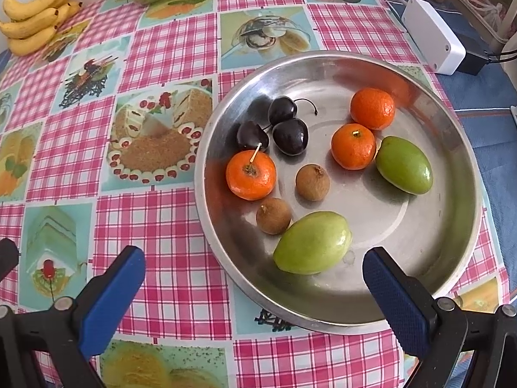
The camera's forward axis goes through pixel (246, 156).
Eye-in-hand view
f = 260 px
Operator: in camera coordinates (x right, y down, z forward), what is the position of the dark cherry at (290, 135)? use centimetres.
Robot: [3.1, -2.8, 20.6]
